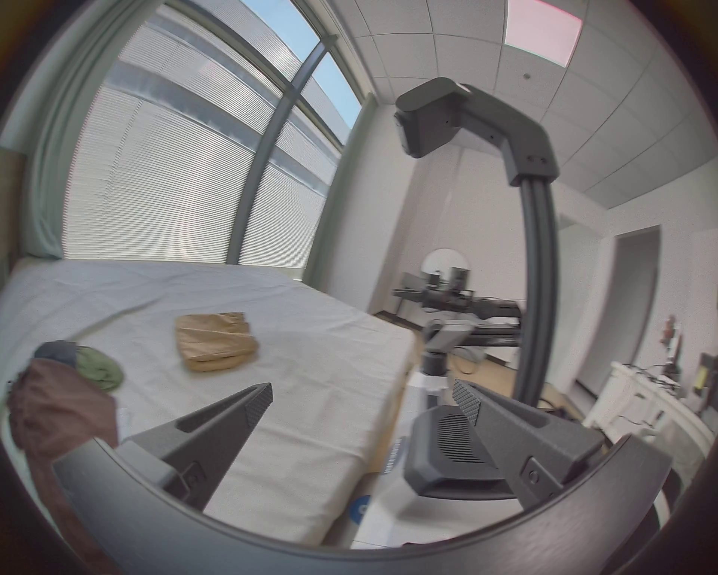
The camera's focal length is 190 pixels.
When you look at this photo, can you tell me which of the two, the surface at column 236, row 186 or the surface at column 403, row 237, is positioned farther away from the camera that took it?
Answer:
surface at column 403, row 237
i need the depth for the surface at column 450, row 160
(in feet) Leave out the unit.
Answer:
8.1
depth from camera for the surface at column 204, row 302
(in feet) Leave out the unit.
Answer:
2.3
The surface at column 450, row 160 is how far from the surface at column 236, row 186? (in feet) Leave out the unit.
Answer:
9.4
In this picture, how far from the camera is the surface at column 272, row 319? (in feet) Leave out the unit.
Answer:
2.7
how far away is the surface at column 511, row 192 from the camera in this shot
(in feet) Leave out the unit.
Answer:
7.2
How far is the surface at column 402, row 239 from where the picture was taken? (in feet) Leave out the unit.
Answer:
8.4
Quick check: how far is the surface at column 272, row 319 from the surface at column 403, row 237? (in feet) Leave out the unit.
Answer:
7.2
